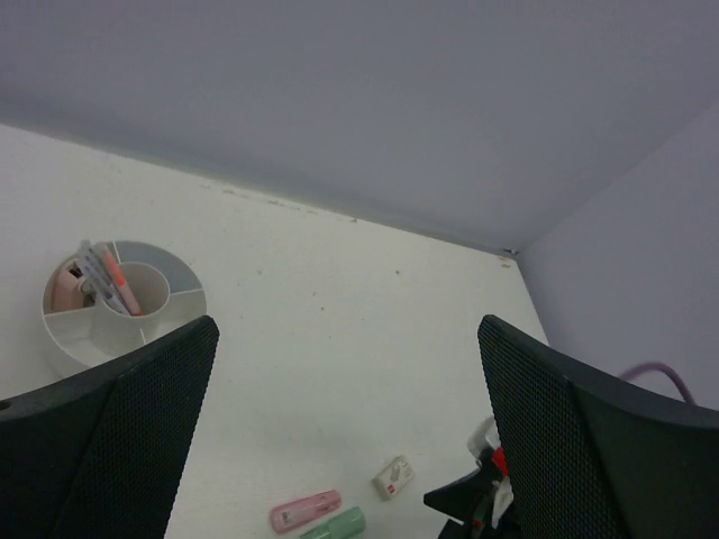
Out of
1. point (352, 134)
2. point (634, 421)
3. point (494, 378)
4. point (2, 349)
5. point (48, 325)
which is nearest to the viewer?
point (634, 421)

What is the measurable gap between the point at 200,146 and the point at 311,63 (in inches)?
8.77

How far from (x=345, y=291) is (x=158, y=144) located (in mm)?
365

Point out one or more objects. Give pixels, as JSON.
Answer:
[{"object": "white tub", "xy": [80, 348]}]

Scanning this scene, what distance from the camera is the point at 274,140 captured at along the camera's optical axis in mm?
695

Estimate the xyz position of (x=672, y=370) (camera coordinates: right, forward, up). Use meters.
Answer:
(0.535, 0.757, -0.170)

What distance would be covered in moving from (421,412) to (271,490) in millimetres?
256

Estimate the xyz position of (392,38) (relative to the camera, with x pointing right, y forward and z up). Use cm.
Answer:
(3.5, 58.2, 31.3)

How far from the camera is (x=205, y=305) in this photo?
18.54 inches

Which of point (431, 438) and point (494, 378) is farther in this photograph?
point (431, 438)

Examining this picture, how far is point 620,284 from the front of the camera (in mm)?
864

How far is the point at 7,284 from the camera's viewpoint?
1.532 ft

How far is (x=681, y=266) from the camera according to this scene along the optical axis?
77.8 cm

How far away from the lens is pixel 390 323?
0.724m

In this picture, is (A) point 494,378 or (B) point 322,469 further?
(B) point 322,469

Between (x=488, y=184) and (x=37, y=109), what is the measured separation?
0.739 meters

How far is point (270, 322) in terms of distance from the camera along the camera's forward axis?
0.610 metres

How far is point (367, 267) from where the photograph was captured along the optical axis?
769 millimetres
